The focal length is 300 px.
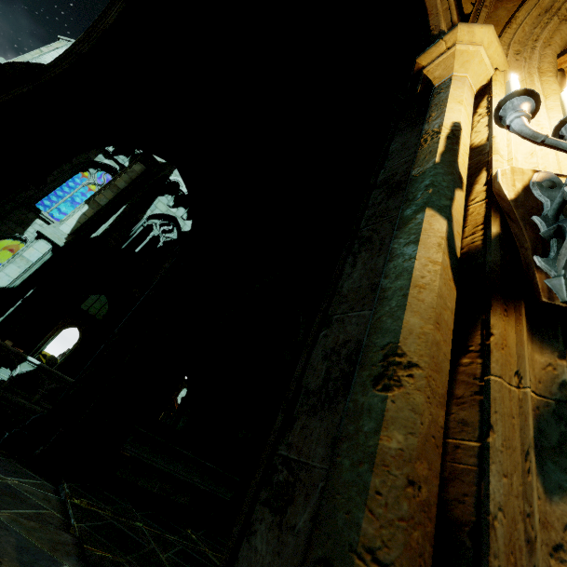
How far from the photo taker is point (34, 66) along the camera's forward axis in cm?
393

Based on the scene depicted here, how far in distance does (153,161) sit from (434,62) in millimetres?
15769

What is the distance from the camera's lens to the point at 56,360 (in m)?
34.2

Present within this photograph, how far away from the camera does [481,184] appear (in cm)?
124

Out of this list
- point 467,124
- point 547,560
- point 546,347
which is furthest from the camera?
point 467,124

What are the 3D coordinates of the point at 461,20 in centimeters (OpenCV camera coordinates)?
(126, -187, 217)

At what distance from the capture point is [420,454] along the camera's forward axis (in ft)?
1.99

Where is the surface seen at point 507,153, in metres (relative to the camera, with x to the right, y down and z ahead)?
(0.96, -0.55, 1.30)

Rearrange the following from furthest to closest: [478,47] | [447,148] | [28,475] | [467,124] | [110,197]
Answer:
[110,197], [28,475], [478,47], [467,124], [447,148]

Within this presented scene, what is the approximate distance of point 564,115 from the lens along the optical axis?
105cm

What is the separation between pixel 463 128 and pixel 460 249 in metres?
0.71

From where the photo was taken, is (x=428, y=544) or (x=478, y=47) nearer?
(x=428, y=544)

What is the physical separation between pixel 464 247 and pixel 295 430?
88 centimetres

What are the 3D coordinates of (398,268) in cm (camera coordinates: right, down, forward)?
(36, -4, 94)

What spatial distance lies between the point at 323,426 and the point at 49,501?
2763 mm

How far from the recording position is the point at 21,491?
2262 millimetres

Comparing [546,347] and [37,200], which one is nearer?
[546,347]

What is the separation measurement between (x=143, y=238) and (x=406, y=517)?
96.8 feet

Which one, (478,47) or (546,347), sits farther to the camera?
(478,47)

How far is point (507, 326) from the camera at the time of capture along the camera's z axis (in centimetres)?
80

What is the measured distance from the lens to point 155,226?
20.4 metres

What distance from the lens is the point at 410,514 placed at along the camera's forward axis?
544mm

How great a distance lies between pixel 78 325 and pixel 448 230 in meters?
38.2
